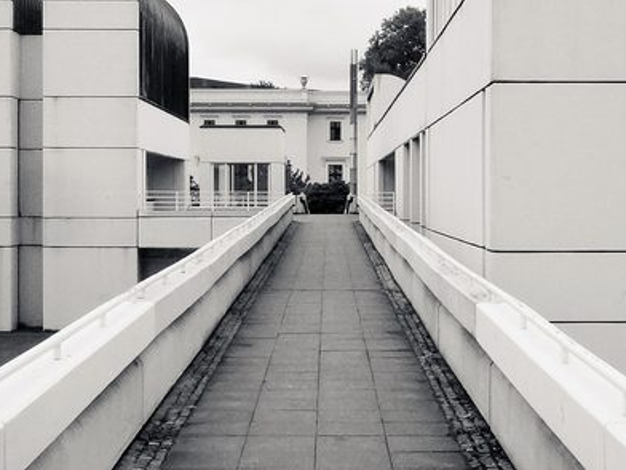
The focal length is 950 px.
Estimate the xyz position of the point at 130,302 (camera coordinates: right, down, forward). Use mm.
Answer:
(-1530, 545, 8194)

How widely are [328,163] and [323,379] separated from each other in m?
55.6

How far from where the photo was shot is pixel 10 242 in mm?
27827

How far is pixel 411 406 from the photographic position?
9009mm

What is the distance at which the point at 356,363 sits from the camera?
35.5 feet

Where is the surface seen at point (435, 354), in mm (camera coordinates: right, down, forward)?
(1418, 1336, 11198)

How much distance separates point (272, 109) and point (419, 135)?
43114 mm

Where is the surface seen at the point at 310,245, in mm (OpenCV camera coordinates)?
(-42, 209, 25078)

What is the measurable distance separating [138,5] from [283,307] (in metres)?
15.5

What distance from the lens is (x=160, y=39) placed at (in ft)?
106

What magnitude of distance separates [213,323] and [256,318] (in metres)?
1.47

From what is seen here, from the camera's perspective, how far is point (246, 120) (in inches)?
2417

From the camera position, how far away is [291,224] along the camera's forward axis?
32.1 meters

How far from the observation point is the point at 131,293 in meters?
8.54

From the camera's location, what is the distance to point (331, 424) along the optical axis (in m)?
8.47

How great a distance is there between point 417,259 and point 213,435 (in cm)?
594

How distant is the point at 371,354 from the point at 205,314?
2048 mm

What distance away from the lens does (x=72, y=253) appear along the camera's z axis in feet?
92.2
